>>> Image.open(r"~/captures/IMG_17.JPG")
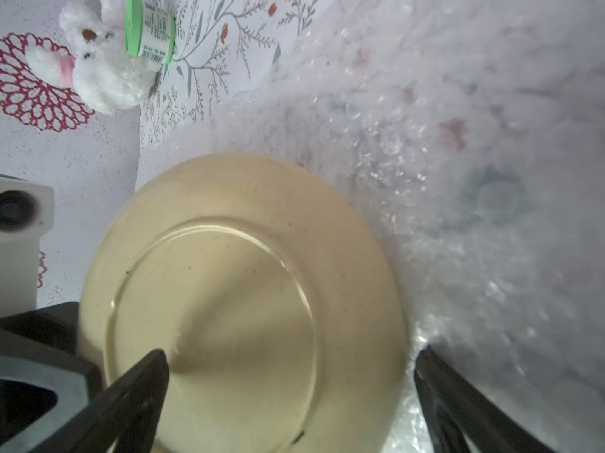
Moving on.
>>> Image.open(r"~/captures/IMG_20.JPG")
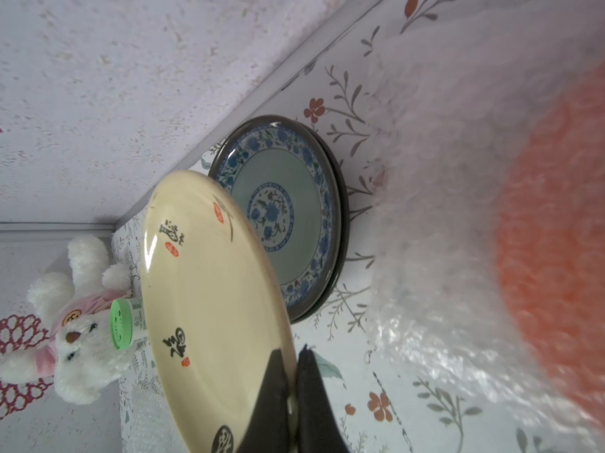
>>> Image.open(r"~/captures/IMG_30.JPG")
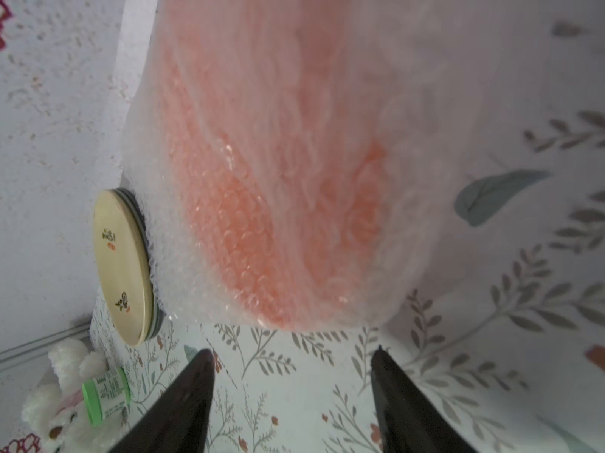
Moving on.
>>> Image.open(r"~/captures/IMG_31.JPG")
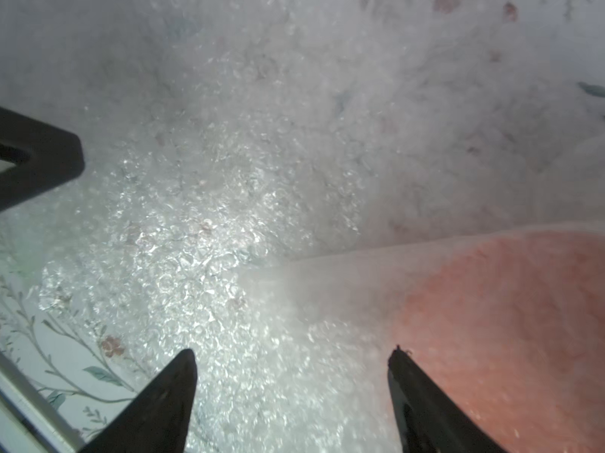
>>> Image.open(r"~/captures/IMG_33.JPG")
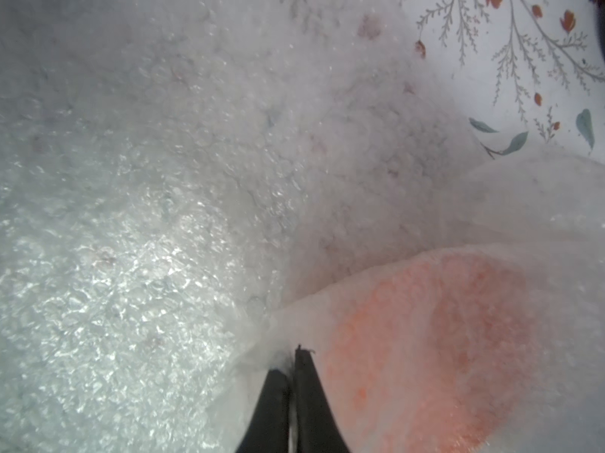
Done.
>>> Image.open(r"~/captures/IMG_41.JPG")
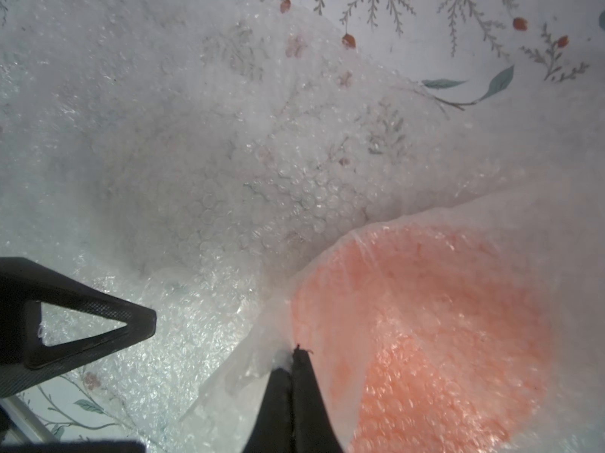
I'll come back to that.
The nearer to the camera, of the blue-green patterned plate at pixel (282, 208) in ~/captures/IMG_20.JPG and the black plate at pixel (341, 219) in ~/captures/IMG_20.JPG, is the black plate.
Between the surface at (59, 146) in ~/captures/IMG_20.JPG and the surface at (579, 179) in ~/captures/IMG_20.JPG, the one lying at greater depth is the surface at (59, 146) in ~/captures/IMG_20.JPG.
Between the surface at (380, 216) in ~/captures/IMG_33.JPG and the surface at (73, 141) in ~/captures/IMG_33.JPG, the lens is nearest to the surface at (73, 141) in ~/captures/IMG_33.JPG.
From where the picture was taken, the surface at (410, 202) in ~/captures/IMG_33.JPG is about 0.19 metres away.
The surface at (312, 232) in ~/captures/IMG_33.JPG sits 0.17 metres from the camera.
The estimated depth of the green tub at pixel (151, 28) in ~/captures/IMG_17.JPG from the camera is 0.32 metres.
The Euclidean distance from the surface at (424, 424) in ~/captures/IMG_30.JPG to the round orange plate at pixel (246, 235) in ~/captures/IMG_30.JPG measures 0.09 metres.
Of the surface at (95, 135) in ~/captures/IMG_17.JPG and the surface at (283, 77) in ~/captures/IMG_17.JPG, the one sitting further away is the surface at (95, 135) in ~/captures/IMG_17.JPG.
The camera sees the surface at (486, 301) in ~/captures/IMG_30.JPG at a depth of 0.08 metres.
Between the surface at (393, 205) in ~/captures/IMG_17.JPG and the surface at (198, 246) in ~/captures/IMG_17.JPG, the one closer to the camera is the surface at (198, 246) in ~/captures/IMG_17.JPG.
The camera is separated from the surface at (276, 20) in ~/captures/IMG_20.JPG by 0.21 metres.
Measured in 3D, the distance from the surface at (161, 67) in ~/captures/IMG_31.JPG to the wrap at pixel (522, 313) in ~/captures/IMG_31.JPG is 0.29 metres.
